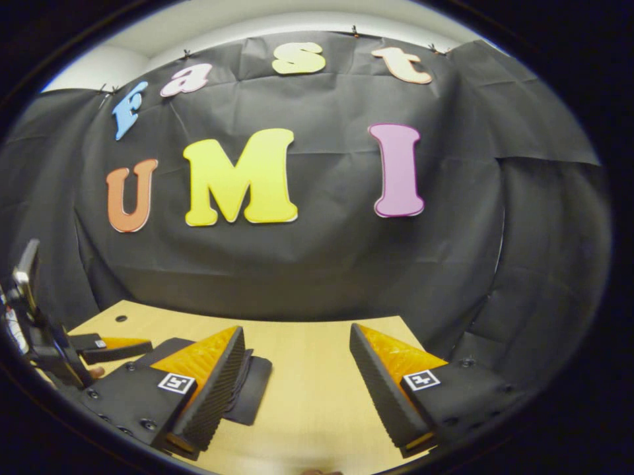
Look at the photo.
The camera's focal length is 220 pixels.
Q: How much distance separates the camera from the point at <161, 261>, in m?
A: Around 0.562m.
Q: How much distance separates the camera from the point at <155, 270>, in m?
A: Around 0.564m.
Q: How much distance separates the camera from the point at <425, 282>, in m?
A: Around 0.618m.
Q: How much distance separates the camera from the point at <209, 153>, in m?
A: Around 0.509m.
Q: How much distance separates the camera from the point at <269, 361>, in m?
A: Around 0.386m.
